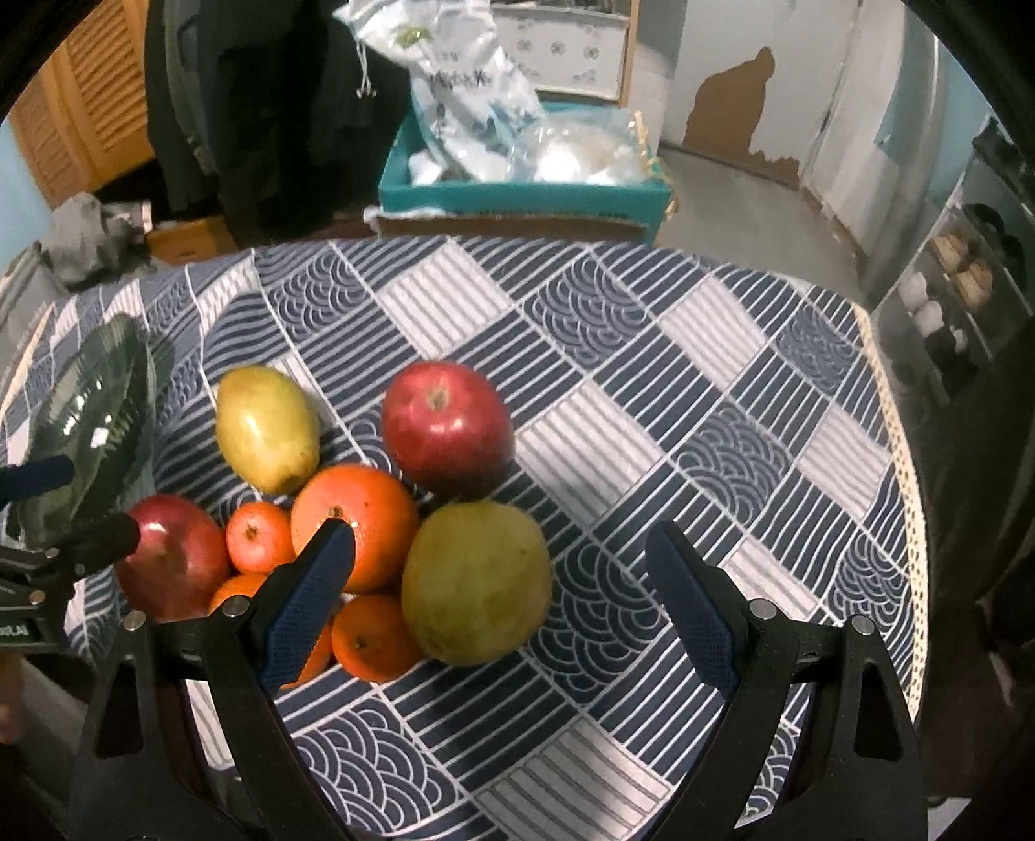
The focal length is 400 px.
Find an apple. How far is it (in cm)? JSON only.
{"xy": [447, 430], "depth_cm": 18.6}
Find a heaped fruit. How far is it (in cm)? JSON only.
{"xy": [479, 570], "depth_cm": 14.8}
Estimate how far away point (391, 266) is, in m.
0.285
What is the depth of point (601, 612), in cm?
19.3
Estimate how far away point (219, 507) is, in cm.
20.4
